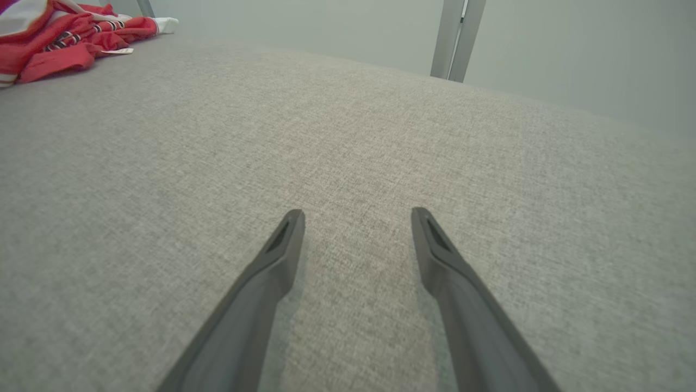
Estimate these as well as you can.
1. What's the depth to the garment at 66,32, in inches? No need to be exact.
Depth: 11 inches.
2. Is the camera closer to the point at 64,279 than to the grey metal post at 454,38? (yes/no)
Yes.
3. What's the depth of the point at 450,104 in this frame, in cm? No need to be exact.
Around 21 centimetres.
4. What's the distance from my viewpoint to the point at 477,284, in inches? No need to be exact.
Looks like 3 inches.
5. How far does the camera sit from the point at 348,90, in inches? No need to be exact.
I'd say 9 inches.
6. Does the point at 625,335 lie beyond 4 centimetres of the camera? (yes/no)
Yes.
